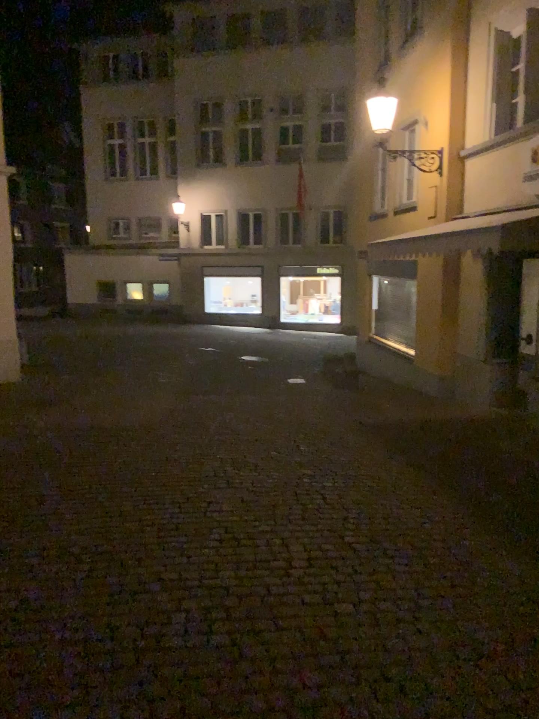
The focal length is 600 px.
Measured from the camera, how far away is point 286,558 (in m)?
3.49

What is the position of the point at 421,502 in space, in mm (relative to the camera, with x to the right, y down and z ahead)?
(1172, 1159, 4578)

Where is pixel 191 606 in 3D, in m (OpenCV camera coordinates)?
(-0.38, 1.24, 2.89)

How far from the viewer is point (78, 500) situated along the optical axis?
4367mm

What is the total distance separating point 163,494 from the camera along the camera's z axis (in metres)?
4.53

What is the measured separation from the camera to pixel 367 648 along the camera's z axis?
8.56ft

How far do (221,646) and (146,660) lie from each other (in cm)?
32

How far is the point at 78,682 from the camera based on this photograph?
2.33 m

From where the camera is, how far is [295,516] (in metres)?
4.18

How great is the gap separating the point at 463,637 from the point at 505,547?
1230 millimetres

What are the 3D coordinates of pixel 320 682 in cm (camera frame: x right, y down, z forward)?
(21, 131, 237)

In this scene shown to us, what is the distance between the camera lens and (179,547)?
3586 mm

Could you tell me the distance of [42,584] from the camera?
309 cm

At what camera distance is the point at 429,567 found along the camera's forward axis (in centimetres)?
344
